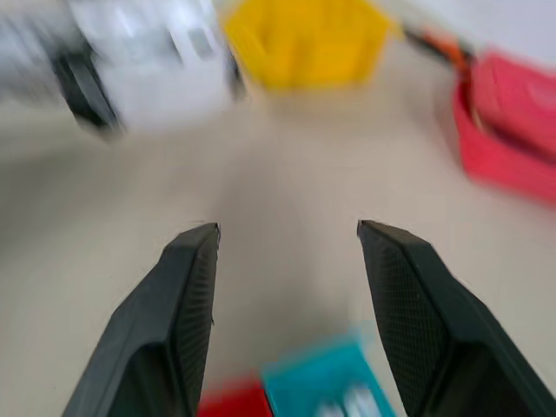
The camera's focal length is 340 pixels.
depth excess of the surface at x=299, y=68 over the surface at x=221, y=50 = 22.7 cm
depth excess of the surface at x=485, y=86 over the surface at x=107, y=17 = 25.6 cm
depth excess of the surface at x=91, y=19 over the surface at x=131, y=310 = 6.9 cm
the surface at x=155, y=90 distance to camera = 14.5 cm
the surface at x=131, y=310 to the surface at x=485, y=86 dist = 45.2 cm
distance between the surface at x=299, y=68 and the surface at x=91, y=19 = 27.5 cm
